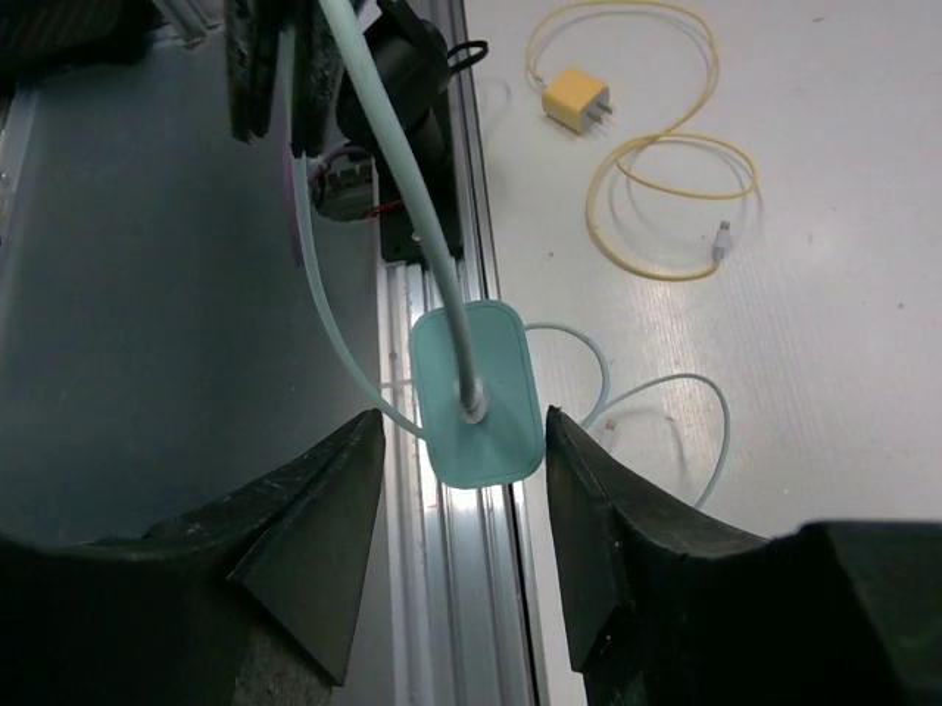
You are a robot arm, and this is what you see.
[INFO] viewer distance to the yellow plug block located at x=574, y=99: 19.3 in
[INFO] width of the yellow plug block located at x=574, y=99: 2.0 in
